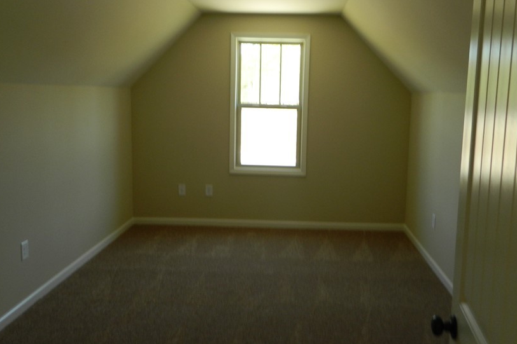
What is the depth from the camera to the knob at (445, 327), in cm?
128.6
